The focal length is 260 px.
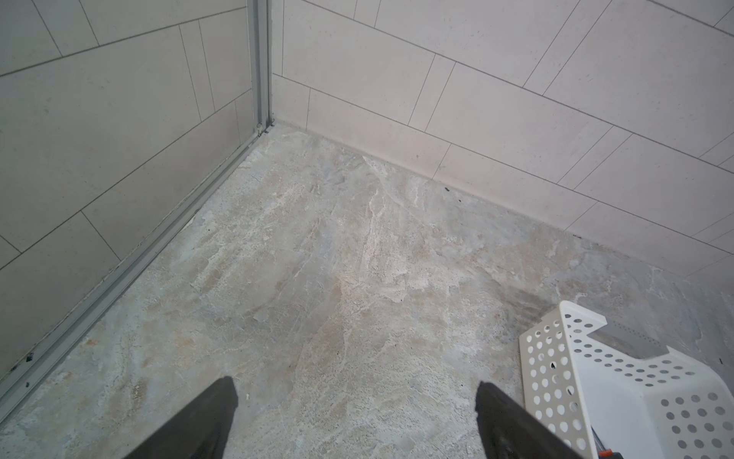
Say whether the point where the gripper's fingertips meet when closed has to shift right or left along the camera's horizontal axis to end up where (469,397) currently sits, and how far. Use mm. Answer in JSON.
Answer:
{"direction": "right", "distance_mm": 128}

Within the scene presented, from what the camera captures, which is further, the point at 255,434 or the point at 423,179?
the point at 423,179

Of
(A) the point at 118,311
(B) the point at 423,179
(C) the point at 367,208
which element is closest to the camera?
(A) the point at 118,311

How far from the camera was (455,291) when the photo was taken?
0.386 metres

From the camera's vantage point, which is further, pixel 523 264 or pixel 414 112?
pixel 414 112

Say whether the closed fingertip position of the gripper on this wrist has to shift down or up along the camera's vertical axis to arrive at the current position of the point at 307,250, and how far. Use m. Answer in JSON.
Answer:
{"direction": "up", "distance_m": 0.029}

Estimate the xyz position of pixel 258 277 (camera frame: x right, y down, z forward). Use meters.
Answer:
(-0.128, 0.052, 0.321)

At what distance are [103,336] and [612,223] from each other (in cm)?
83.9

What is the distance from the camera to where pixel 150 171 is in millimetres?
344

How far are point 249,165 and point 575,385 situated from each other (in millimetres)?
510

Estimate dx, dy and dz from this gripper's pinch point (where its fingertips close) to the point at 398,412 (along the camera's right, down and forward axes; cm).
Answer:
(4.0, 12.8, 17.9)

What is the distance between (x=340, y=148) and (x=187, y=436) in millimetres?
512

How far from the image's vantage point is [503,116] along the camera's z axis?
1.544 feet

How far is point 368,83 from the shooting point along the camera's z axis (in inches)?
19.09

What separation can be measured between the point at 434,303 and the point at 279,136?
15.87 inches

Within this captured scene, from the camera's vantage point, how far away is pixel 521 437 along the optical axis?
2.73 inches

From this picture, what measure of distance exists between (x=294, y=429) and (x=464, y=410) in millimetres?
189

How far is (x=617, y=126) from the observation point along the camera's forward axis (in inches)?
17.31

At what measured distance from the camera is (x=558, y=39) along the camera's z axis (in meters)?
0.387

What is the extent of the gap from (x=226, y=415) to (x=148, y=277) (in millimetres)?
284

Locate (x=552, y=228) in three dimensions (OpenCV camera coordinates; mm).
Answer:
(406, -10, 544)

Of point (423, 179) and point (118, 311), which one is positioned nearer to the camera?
point (118, 311)

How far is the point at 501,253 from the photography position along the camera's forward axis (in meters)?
0.461

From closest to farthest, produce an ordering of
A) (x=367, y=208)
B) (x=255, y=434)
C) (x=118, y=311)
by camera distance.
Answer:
(x=255, y=434) < (x=118, y=311) < (x=367, y=208)

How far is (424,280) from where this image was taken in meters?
0.382

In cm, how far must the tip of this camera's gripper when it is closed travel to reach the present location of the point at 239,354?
22.5

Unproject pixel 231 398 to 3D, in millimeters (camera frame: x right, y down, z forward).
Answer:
(-44, 52, 87)
